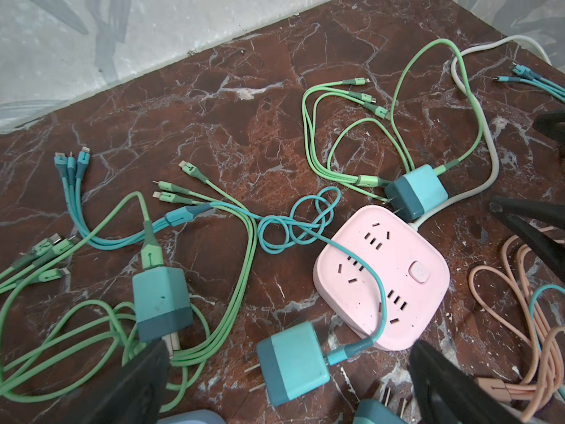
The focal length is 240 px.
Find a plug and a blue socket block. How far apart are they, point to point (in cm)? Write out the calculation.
Plug: at (414, 193), depth ~ 24.1 cm
Blue socket block: at (289, 354), depth ~ 18.0 cm
Gap in the image plane ~ 17.0 cm
Depth gap = 24.1 - 18.0 = 6.1 cm
Straight-line distance = sqrt(gap in the image plane**2 + depth gap**2) = sqrt(17.0**2 + 6.1**2) = 18.1 cm
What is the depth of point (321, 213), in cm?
24.1
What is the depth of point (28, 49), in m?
0.275
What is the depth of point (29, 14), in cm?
25.9
